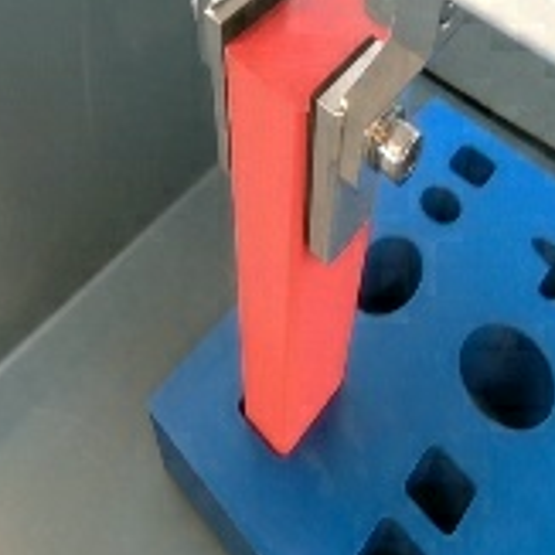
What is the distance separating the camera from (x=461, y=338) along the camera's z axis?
9.78 inches

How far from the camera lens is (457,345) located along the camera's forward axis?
0.810ft

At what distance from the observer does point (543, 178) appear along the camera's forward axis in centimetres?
30.1

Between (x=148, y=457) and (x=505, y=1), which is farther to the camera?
(x=148, y=457)

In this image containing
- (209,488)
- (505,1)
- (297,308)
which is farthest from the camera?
(209,488)

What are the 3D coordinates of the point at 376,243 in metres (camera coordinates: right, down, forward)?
(0.051, -0.013, 0.279)

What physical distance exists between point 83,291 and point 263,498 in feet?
0.552

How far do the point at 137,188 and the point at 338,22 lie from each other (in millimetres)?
233

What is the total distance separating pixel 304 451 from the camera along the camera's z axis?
8.69 inches

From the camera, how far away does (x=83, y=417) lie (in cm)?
28.0

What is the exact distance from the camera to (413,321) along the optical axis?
25.2cm

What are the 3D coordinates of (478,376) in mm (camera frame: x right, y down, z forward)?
(104, 39, 277)

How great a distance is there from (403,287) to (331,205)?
178 mm

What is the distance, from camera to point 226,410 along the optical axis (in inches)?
9.02

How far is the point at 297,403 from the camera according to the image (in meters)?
0.194

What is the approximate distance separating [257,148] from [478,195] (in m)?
0.202

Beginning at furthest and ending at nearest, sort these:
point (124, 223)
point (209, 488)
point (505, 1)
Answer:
1. point (124, 223)
2. point (209, 488)
3. point (505, 1)

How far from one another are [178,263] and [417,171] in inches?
5.85

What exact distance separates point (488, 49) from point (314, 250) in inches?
12.58

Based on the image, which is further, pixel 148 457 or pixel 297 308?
pixel 148 457

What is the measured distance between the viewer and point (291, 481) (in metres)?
0.214

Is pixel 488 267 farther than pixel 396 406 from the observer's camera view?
Yes

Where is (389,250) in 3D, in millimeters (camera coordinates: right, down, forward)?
(60, -11, 284)
